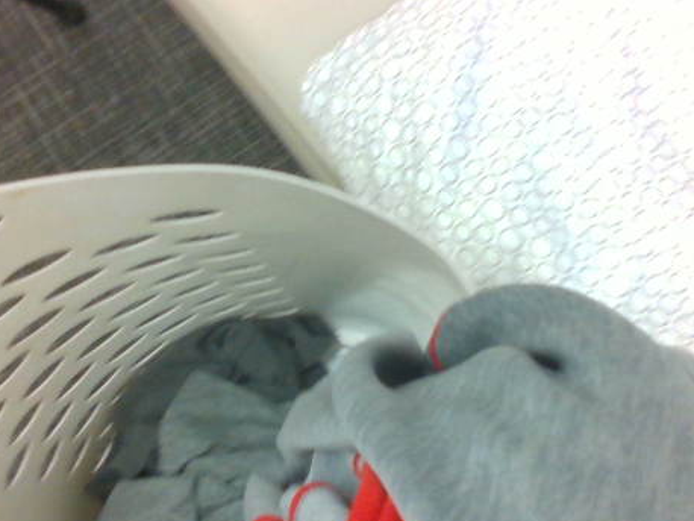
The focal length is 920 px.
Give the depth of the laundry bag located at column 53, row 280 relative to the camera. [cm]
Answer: 64.7 centimeters
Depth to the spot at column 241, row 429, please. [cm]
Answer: 96.1 centimeters
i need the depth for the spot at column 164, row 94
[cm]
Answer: 127.4 centimeters
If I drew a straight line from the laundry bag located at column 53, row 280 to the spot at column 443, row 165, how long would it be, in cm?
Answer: 29.1 centimeters
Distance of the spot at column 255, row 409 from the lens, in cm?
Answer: 97.0 centimeters
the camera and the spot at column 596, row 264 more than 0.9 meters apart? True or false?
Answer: false
